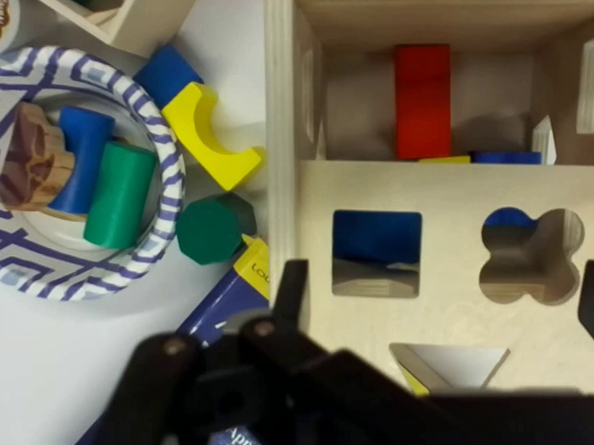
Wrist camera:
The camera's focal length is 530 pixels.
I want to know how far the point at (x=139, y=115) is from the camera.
~30.3 centimeters.
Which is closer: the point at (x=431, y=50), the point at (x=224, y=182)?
The point at (x=431, y=50).
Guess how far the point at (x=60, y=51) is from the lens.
~30.5 centimeters.
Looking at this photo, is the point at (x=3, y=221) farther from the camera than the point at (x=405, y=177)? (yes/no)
Yes.
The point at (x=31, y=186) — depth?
~30.5 centimeters.
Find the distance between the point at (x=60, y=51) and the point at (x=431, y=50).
~20.1 centimeters.
